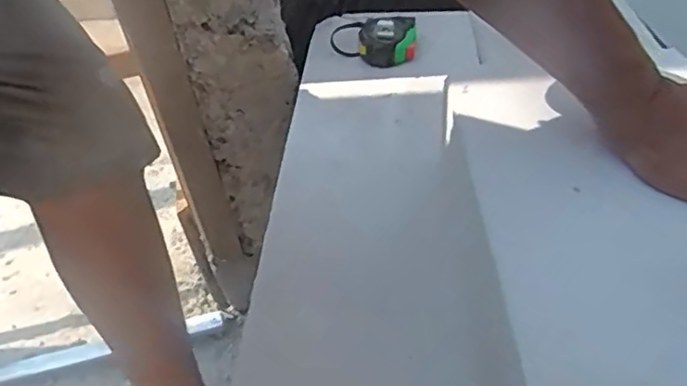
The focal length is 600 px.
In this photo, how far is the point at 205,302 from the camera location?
100.0 cm

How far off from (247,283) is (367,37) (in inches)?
17.24

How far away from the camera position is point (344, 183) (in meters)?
0.532

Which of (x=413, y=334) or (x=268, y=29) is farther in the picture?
(x=268, y=29)

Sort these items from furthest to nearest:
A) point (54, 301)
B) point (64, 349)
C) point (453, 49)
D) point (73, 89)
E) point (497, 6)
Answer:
point (54, 301)
point (64, 349)
point (453, 49)
point (73, 89)
point (497, 6)

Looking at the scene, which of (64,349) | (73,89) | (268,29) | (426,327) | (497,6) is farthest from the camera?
(64,349)

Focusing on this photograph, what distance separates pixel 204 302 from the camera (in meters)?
1.000

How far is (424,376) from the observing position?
1.224ft

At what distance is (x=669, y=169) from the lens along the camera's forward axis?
35.7cm

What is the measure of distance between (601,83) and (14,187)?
475mm

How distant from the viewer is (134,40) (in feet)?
2.090

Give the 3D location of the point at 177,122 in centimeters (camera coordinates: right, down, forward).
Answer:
(-19.7, -8.3, 71.2)

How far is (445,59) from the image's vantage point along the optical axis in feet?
2.490

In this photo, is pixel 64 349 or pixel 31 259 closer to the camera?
pixel 64 349

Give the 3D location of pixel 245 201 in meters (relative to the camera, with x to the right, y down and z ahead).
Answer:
(-0.134, 0.012, 0.814)

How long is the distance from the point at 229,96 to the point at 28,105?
0.258 m

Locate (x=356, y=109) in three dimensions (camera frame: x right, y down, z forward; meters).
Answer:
(0.014, -0.088, 0.627)

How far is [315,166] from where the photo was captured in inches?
21.95

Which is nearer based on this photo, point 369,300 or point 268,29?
point 369,300

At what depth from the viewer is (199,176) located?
0.770 metres

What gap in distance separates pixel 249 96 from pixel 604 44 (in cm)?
45.3

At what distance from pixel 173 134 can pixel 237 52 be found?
0.132 meters

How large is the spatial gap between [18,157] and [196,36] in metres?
0.233
